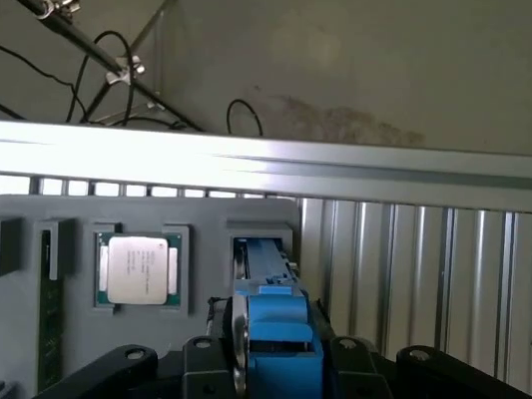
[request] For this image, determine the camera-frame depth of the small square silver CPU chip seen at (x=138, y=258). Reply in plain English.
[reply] Somewhere near 9.8 in.
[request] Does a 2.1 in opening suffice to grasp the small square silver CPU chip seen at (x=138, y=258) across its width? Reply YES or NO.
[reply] YES.
